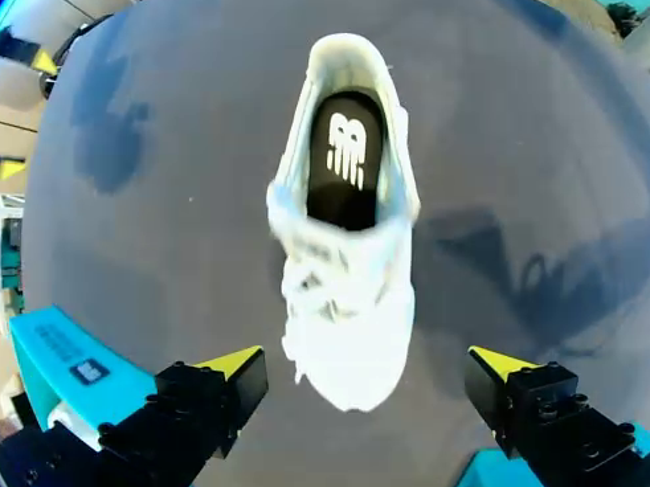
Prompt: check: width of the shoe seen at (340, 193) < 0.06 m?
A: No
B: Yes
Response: A

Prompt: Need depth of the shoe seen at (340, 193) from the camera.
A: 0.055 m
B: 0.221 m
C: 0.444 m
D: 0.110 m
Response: B

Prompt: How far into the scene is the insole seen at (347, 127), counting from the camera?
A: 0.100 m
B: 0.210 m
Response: B

